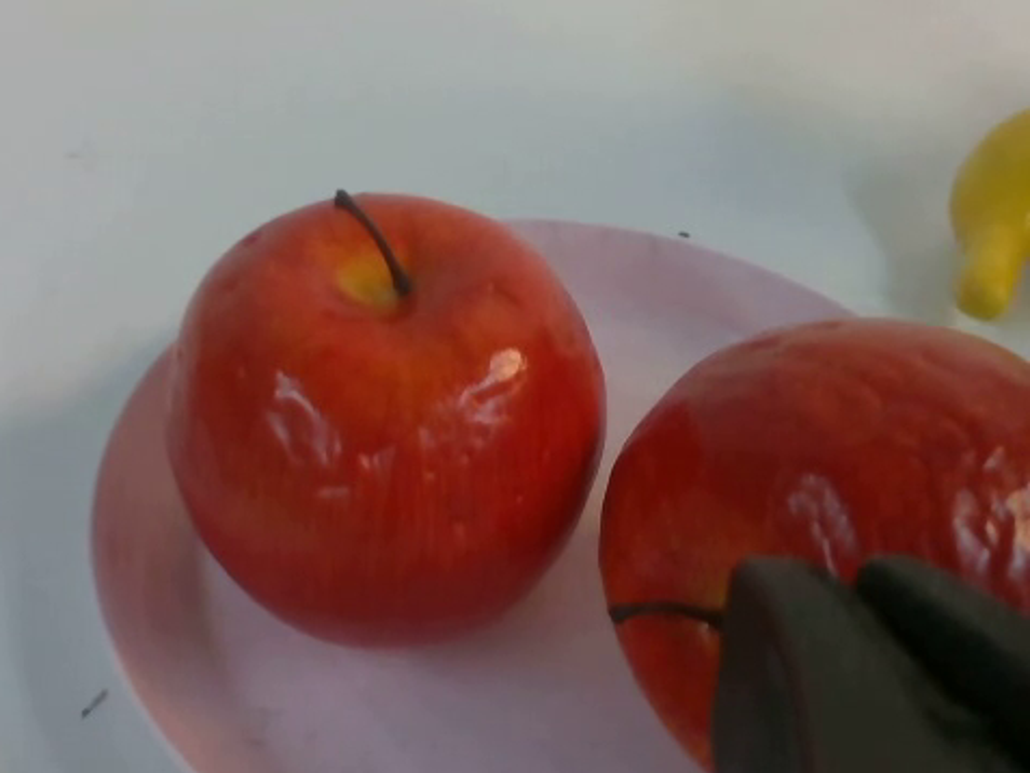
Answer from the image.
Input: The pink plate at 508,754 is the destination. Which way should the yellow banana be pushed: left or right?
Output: left
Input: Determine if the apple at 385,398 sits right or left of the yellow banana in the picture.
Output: left
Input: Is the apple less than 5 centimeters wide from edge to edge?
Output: No.
